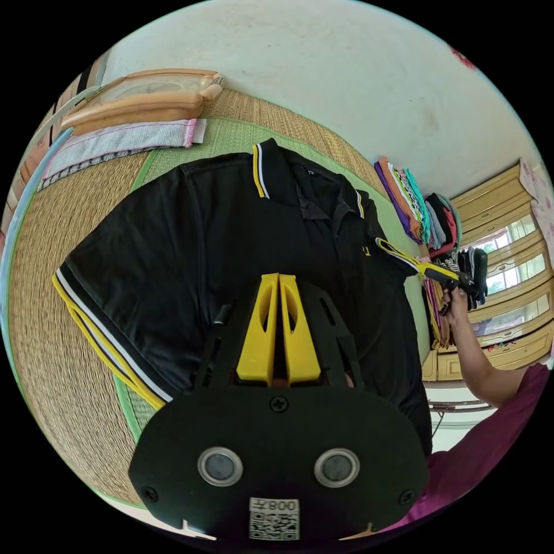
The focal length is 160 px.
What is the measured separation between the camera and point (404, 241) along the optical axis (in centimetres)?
72.4

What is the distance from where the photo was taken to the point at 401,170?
738 millimetres

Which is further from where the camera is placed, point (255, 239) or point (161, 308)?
point (255, 239)

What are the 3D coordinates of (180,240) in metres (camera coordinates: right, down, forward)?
(-0.130, -0.055, 0.189)

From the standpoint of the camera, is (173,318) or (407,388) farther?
(407,388)

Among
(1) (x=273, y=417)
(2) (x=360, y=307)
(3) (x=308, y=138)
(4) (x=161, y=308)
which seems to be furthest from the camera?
(3) (x=308, y=138)

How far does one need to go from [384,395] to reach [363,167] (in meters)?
1.049

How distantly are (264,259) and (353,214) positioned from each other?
335mm

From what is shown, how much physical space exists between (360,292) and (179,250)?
0.367 m

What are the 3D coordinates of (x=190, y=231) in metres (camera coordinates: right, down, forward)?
(-0.121, -0.070, 0.199)

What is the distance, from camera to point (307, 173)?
0.357 metres

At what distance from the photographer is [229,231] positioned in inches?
8.98

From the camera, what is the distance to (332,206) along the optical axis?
0.372m

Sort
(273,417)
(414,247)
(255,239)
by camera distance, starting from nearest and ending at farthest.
(273,417), (255,239), (414,247)

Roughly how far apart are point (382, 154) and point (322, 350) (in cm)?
134.9

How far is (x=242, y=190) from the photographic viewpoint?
255 millimetres

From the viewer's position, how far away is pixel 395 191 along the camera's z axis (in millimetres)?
762

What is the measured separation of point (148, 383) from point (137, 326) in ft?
0.214

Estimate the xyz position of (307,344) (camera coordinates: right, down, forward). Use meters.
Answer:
(0.014, 0.030, 0.073)

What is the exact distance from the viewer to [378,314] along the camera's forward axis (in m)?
0.376

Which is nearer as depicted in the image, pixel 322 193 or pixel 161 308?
pixel 161 308

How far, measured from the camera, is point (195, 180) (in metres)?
0.215

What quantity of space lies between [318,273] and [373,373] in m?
0.290
